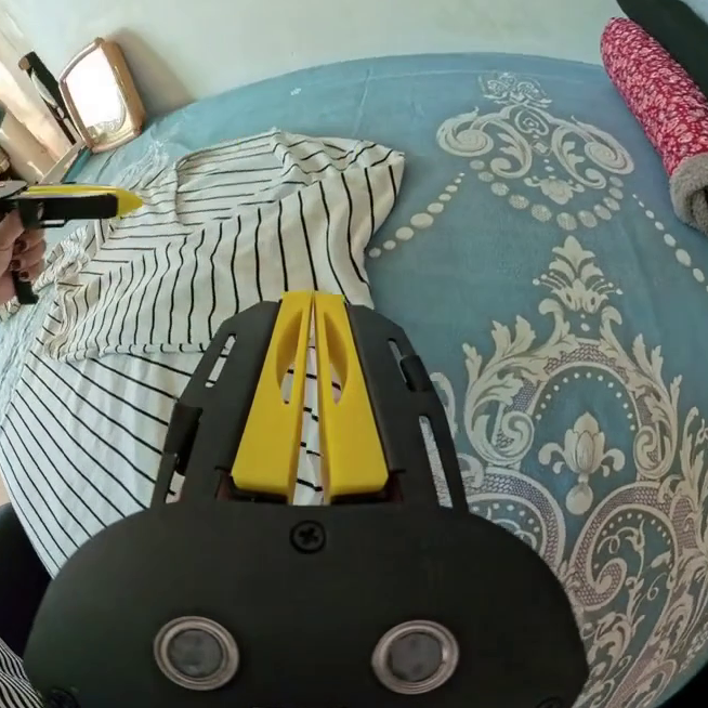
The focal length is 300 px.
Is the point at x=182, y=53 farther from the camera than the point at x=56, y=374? yep
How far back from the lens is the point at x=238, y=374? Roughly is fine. 3 inches
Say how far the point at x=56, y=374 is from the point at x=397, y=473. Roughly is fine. 19 inches
